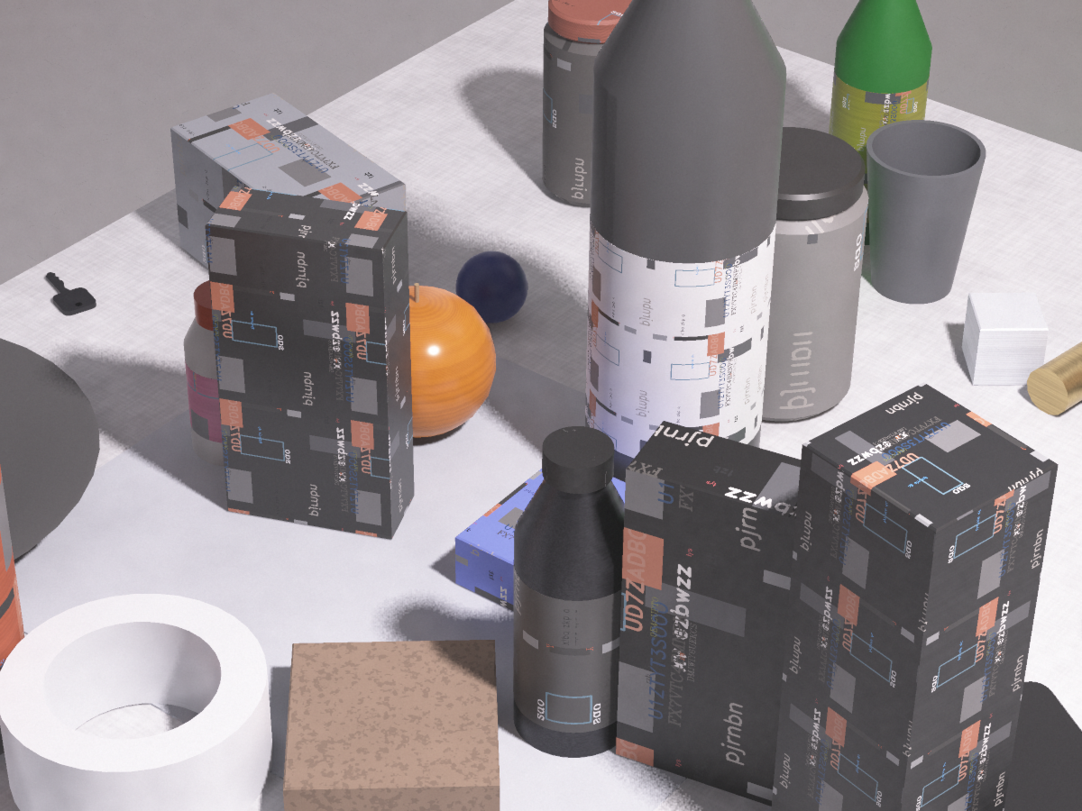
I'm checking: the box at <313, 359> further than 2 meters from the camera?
nope
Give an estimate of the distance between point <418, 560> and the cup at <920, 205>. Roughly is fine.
0.4 meters
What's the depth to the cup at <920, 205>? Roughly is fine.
1.4 meters
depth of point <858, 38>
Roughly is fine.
1.4 meters
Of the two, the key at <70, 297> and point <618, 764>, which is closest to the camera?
point <618, 764>
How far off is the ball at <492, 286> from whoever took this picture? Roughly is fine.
1.4 meters
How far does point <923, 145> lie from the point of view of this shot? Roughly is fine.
1.4 meters
